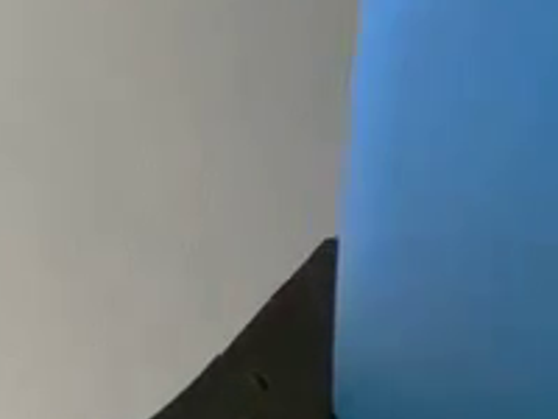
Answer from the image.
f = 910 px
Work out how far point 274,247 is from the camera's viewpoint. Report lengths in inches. 5.7 inches
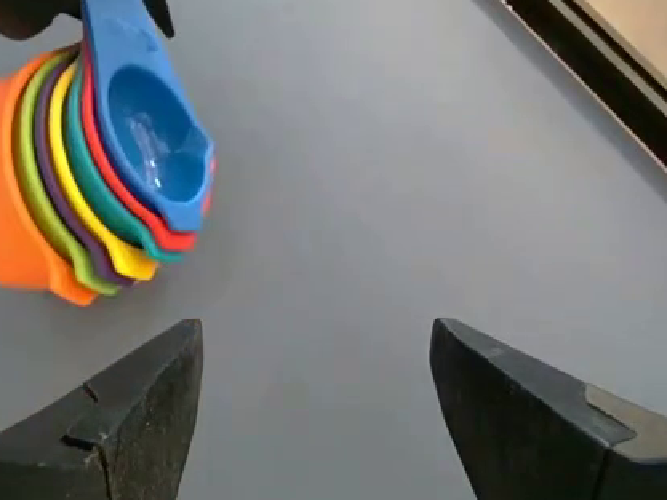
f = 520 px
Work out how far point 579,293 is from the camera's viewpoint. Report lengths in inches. 9.3 inches
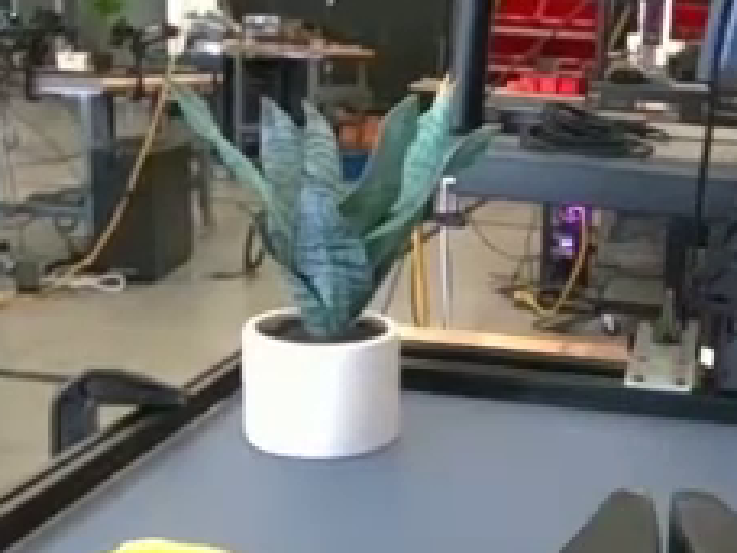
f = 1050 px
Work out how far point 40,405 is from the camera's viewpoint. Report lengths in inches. 129.3 inches
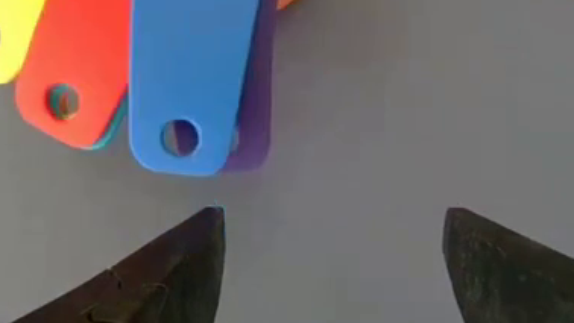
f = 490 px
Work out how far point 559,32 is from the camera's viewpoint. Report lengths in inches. 7.9 inches
